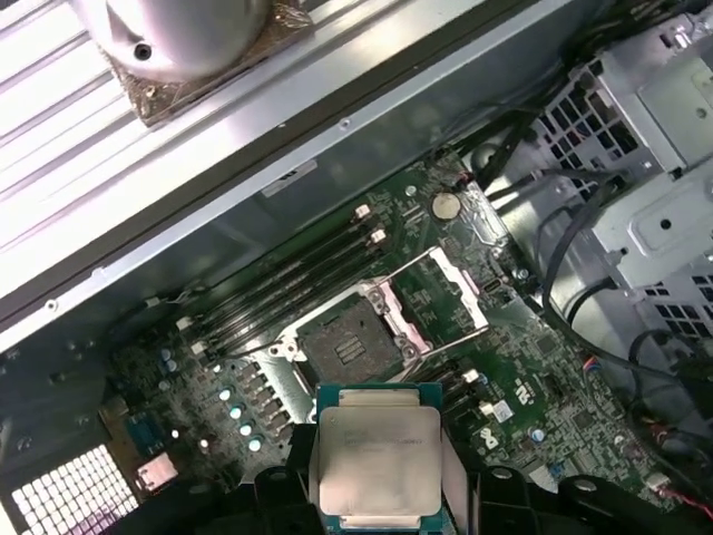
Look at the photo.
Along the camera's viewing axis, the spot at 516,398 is 31cm out.
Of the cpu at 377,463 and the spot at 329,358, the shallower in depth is the cpu at 377,463.
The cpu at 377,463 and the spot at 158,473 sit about 20cm from each other.
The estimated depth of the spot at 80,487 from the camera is 25cm.
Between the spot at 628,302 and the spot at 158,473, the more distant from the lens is the spot at 628,302.
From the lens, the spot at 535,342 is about 32cm away.
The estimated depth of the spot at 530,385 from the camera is 31cm.
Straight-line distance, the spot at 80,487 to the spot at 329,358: 16cm.
